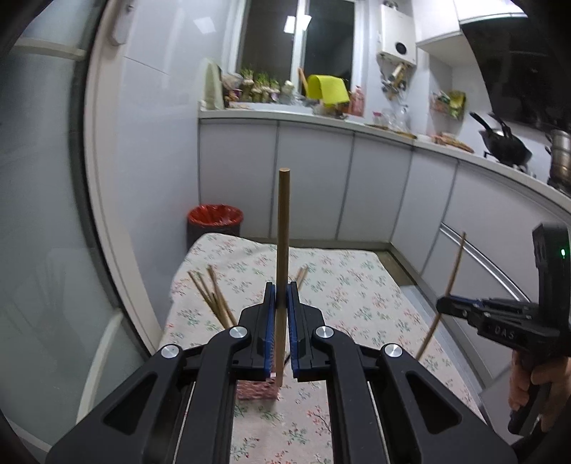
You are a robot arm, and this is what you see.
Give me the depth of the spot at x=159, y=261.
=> 659mm.
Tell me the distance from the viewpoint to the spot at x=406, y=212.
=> 1169mm.
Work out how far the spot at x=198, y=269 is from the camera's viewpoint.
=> 535mm.
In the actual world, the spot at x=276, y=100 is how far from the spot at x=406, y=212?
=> 1190mm.
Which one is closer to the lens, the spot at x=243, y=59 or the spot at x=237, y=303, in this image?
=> The spot at x=237, y=303.
